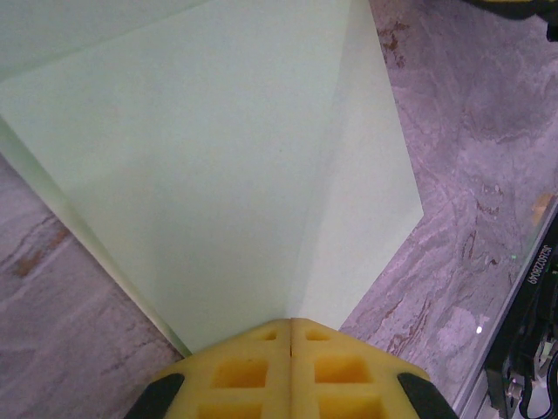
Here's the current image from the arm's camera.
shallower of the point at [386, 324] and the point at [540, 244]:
the point at [386, 324]
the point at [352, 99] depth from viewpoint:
10.0cm
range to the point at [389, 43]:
10.9cm
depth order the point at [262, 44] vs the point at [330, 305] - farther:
the point at [330, 305]
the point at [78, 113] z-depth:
5.6cm
